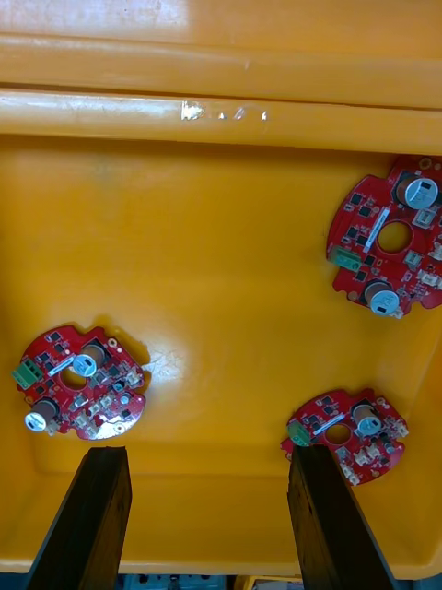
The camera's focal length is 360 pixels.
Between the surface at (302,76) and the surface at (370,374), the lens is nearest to the surface at (302,76).
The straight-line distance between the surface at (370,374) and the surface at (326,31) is 21.6 centimetres.
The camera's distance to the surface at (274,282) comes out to 23.0 centimetres.
